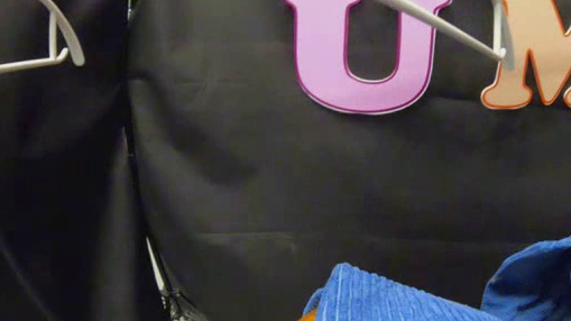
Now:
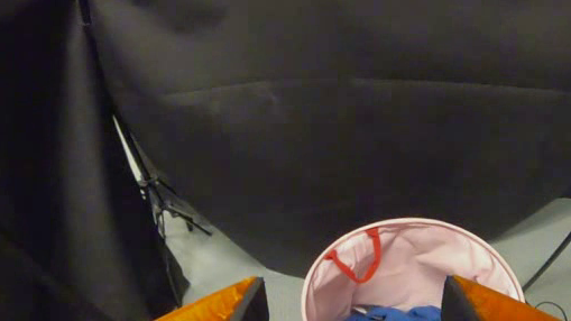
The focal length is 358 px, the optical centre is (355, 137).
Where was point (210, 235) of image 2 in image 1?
out of view
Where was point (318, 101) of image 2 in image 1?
[333, 251]
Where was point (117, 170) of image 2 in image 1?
[145, 281]
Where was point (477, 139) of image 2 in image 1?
[475, 284]
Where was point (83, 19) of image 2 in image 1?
[128, 150]
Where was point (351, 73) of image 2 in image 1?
[364, 230]
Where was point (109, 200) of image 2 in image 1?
[136, 304]
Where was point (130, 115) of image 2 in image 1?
[164, 242]
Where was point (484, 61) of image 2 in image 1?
[484, 219]
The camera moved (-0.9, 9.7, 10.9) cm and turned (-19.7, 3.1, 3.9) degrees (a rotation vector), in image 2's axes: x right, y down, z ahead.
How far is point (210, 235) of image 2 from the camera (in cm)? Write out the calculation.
In image 1: out of view, so can't triangulate
Estimated depth ≈ 118.4 cm
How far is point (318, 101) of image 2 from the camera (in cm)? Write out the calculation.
In image 1: (333, 251)
Lens distortion: too large to triangulate
Estimated depth ≈ 69.2 cm
